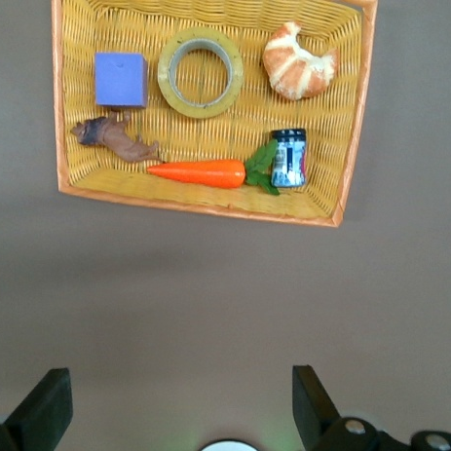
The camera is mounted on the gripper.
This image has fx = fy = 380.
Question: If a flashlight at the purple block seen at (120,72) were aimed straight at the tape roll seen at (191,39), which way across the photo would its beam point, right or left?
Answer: right

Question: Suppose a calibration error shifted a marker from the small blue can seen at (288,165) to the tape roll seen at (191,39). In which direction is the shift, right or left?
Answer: left

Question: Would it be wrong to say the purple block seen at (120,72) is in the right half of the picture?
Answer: yes

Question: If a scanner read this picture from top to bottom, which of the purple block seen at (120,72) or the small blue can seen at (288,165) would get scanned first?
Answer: the purple block

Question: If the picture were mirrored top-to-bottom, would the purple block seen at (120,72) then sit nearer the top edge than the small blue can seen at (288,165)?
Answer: no

